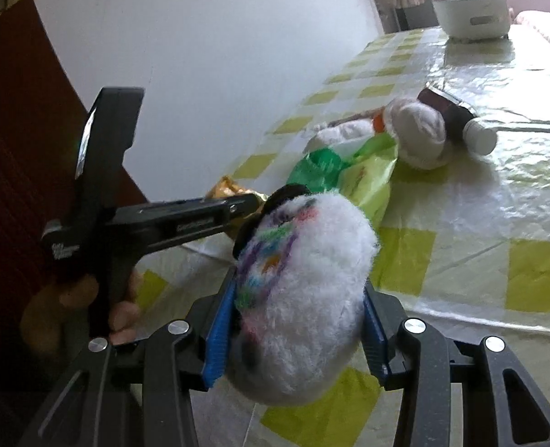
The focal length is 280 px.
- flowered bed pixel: Flowered bed not found.
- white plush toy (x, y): (307, 254)
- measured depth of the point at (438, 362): 0.059 m.
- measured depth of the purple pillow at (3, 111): Purple pillow not visible.
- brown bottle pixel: (461, 117)
